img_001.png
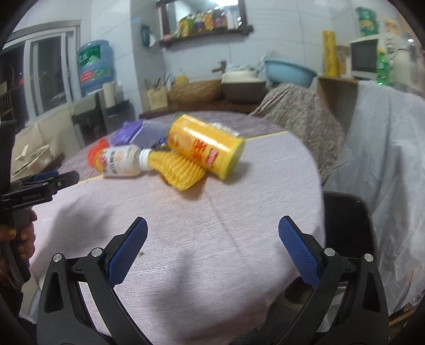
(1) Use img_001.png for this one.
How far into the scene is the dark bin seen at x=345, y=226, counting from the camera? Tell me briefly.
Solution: That's 0.408 meters.
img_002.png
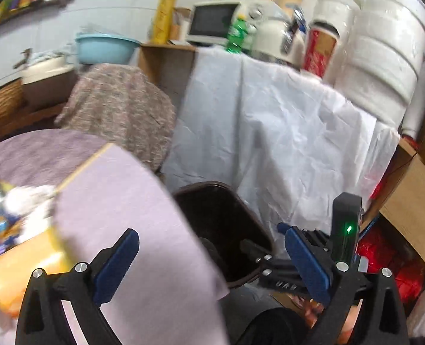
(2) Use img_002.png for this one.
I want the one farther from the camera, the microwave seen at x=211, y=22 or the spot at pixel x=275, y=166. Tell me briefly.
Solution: The microwave seen at x=211, y=22 is the more distant one.
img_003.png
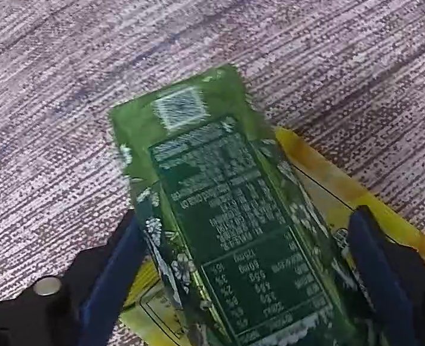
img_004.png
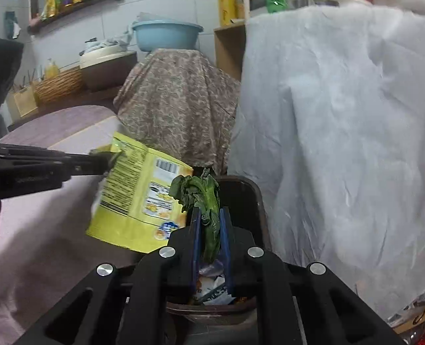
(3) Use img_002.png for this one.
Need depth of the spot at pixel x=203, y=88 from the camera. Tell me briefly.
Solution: About 0.608 meters.
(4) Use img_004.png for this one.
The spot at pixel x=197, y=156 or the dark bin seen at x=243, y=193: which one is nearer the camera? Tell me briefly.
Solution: That would be the dark bin seen at x=243, y=193.
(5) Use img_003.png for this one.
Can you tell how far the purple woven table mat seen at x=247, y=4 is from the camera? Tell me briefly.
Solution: 0.188 meters.
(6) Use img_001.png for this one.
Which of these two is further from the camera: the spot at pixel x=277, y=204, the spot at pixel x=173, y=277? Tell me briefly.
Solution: the spot at pixel x=277, y=204
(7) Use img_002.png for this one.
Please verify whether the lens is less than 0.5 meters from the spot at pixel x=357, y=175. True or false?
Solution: True
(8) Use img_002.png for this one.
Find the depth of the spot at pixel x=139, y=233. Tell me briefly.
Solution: It's roughly 0.204 meters from the lens.
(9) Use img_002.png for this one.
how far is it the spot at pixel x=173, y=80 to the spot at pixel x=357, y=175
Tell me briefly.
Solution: Close to 1.126 meters.
